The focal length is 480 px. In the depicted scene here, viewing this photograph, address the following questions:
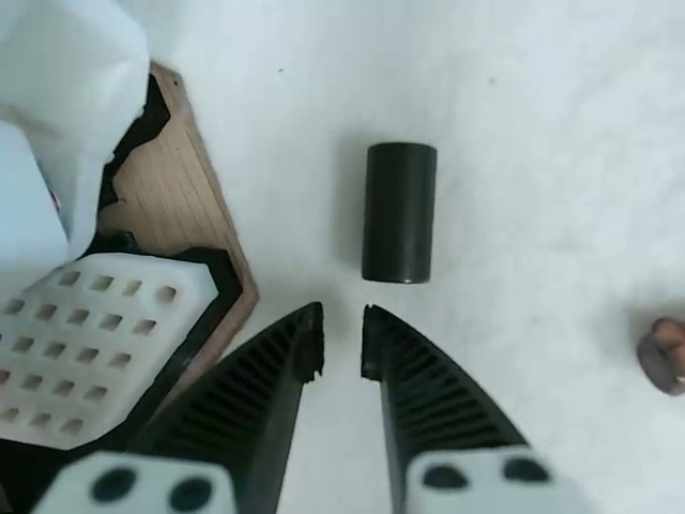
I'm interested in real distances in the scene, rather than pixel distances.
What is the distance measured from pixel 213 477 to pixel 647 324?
0.419 feet

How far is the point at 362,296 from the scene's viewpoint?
152 millimetres

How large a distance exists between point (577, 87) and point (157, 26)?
12.9 cm

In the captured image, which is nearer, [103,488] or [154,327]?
[103,488]

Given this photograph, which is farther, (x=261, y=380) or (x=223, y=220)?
(x=223, y=220)

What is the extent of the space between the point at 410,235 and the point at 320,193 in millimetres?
35

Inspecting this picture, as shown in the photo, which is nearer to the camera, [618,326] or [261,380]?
[261,380]

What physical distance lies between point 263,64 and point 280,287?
7.0 cm

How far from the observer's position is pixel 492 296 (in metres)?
0.15

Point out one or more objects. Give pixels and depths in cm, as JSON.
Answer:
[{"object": "wooden base plate", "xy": [177, 215], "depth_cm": 15.2}]

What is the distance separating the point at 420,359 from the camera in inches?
4.39

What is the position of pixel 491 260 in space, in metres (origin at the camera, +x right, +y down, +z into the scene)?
(0.042, 0.001, 0.146)

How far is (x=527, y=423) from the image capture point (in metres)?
0.15

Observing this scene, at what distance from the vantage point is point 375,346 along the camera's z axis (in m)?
0.12

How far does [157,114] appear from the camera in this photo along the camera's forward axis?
147 mm

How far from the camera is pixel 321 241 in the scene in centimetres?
15.2

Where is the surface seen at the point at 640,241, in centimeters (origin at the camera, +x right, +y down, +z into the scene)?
(8.5, -0.5, 14.2)

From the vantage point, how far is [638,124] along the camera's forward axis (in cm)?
14.1
